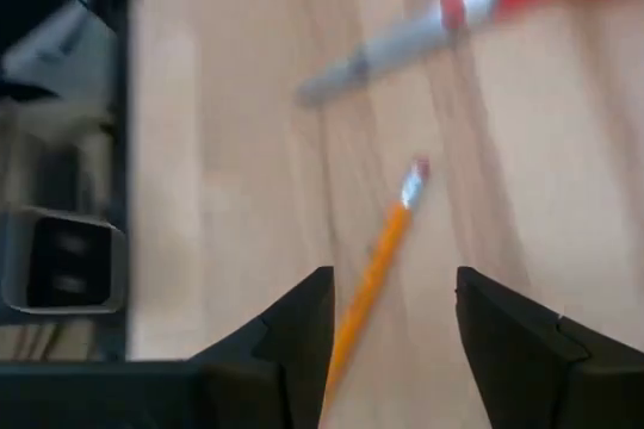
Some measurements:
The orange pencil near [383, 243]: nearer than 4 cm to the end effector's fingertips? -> No
